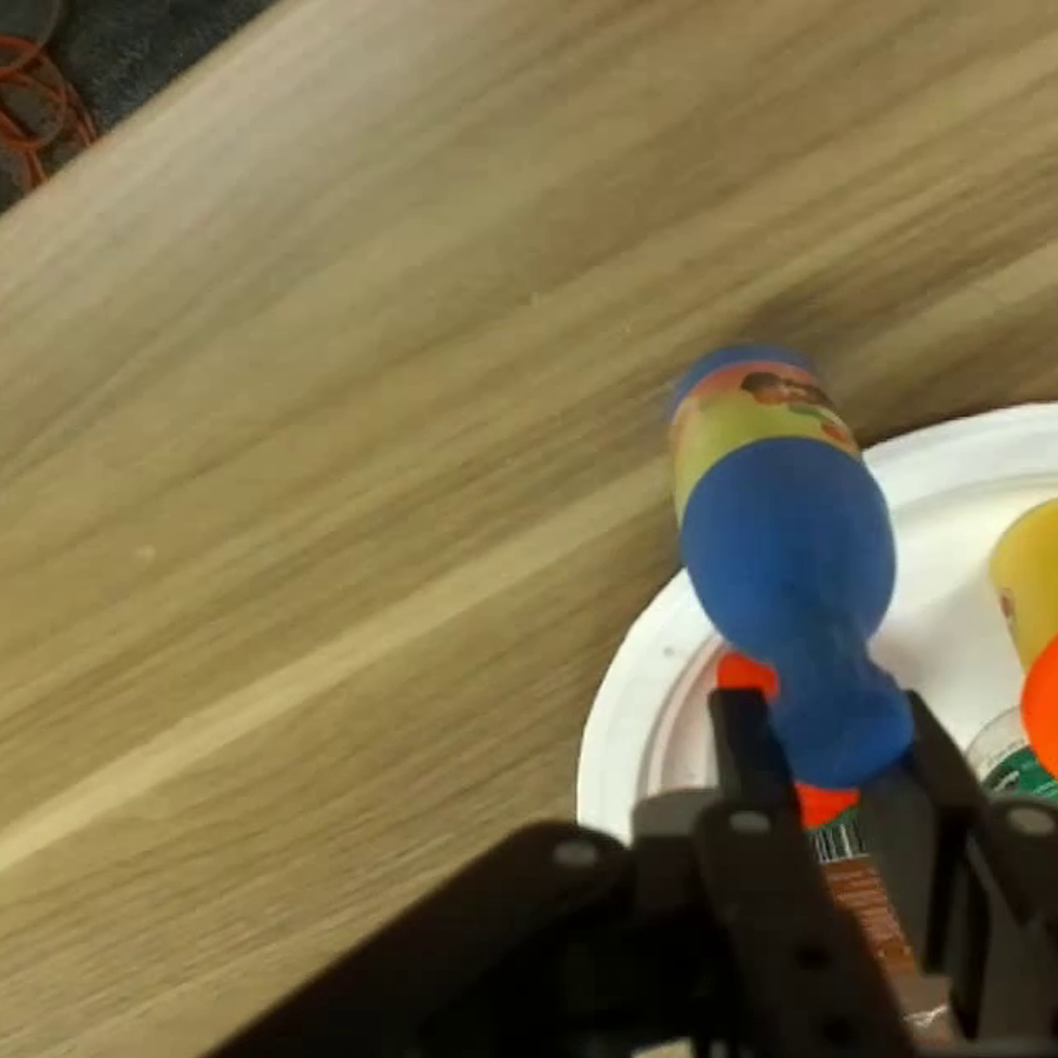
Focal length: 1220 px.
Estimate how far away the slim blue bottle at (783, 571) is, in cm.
18.4
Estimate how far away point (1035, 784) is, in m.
0.295
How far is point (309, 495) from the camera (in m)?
0.287
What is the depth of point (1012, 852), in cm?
12.2
